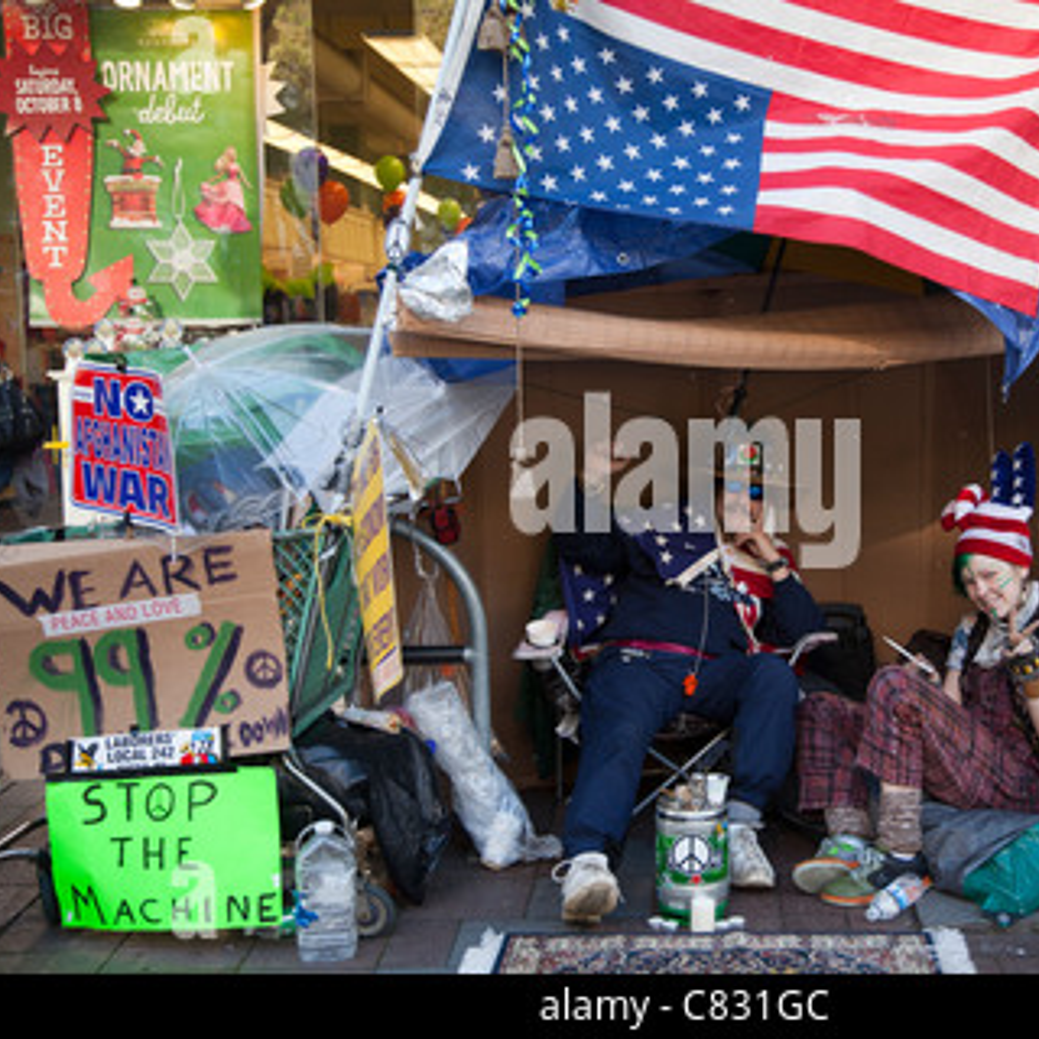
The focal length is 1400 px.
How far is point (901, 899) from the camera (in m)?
4.24
